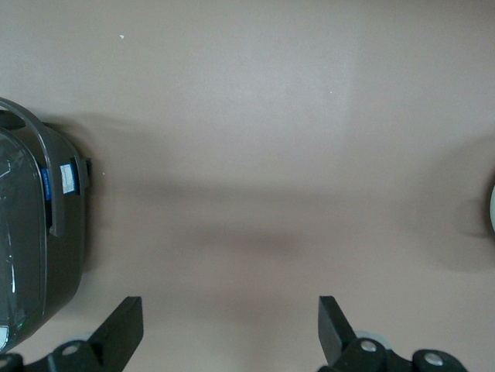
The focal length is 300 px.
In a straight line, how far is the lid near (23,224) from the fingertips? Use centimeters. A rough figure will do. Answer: 40
